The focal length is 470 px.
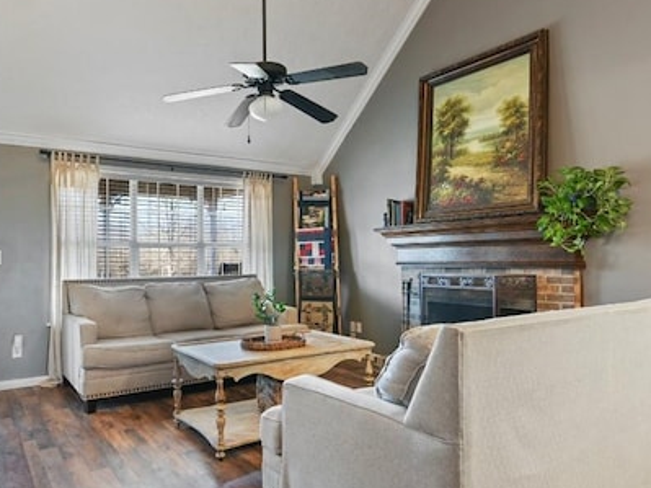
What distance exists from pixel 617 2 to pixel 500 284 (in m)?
2.15

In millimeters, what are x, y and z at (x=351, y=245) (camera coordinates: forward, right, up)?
(5833, 279, -32)

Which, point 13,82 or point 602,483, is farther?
point 13,82

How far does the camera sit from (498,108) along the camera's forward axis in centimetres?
432

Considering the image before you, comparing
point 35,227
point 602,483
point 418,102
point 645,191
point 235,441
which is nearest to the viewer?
point 602,483

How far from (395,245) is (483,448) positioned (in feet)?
12.6

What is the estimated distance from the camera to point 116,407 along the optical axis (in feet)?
11.6

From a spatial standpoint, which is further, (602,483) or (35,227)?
(35,227)

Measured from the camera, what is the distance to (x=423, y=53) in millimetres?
4988

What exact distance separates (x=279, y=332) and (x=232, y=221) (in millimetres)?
2635

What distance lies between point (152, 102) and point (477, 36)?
9.88ft

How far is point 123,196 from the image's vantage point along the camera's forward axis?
485 centimetres

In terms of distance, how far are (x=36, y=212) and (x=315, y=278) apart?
316cm

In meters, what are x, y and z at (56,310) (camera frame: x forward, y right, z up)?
(4.16, -2.56, -0.63)

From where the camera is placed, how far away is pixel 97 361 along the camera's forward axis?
3393mm

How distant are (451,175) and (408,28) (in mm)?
1648

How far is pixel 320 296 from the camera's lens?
579cm

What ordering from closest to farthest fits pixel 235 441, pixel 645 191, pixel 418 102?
pixel 235 441, pixel 645 191, pixel 418 102

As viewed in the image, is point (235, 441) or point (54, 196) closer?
point (235, 441)

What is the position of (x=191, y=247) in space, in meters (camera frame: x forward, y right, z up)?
(5.33, -1.57, -0.04)

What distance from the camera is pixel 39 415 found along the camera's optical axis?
128 inches

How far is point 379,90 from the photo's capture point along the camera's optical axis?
215 inches

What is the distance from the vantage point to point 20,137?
13.6 feet
